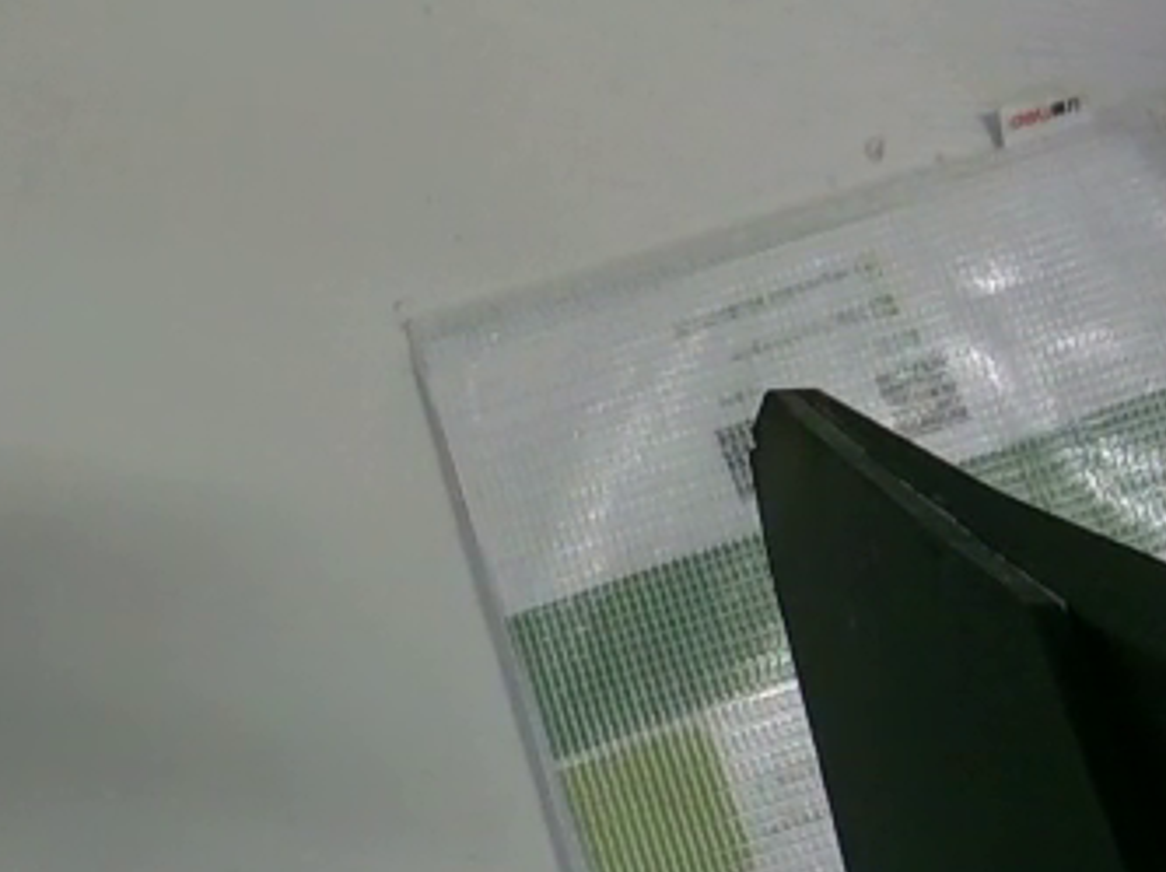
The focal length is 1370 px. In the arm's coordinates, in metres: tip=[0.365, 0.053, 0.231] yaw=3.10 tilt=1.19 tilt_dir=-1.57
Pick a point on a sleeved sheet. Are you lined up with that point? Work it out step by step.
Sleeved sheet: pixel (660, 635)
Spot straight below the gripper: (469, 578)
Offset right in the picture ~ 0.050 m
Offset up in the picture ~ -0.015 m
Picture right, in the arm's axes = (cos(yaw), sin(yaw)) = (cos(3.10), sin(3.10)) = (-0.999, 0.042)
Picture up, in the arm's axes = (-sin(yaw), cos(yaw)) = (-0.042, -0.999)
Move = offset right * picture right + offset up * picture up = 0.050 * (-0.999, 0.042) + (-0.015) * (-0.042, -0.999) = (-0.049, 0.017) m
Goal = tip + move = (0.365, 0.053) + (-0.049, 0.017) = (0.316, 0.070) m
Distance to move = sqrt((-0.049)**2 + 0.017**2) = 0.052 m
Lined up (within 0.02 m)? 0.052 >= 0.02, so no
